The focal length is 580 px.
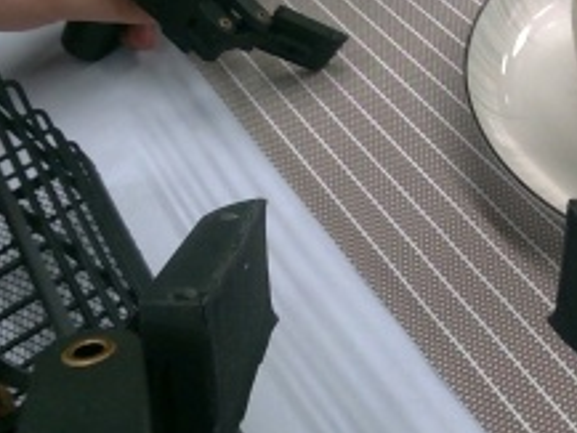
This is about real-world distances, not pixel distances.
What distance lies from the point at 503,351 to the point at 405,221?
67 millimetres

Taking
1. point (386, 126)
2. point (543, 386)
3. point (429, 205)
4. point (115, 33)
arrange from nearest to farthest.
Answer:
point (543, 386)
point (429, 205)
point (386, 126)
point (115, 33)

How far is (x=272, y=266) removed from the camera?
250 mm

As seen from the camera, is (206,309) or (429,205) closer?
(206,309)

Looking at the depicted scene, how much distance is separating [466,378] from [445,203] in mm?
75

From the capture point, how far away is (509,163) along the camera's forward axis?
217mm

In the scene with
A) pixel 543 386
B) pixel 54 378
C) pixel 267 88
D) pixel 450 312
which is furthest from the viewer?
pixel 267 88

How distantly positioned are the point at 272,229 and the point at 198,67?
4.36 inches

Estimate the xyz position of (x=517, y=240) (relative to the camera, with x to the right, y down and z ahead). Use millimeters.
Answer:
(94, 10, 228)

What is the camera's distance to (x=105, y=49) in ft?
1.077

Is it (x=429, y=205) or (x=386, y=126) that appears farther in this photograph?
(x=386, y=126)

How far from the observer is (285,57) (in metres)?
0.280

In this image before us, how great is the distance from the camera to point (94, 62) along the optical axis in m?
0.336

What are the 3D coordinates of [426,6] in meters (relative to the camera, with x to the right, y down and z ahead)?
(0.074, -0.113, 0.301)

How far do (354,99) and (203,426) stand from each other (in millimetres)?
227

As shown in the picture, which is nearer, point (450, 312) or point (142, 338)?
point (142, 338)

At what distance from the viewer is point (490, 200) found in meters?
0.239

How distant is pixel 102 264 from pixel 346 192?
104 mm

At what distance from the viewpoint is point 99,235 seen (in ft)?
0.810

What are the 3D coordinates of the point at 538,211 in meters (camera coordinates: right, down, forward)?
(0.105, -0.002, 0.231)

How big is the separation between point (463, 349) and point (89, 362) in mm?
172

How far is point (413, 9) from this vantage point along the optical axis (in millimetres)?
302

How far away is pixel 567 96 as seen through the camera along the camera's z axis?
0.801 feet
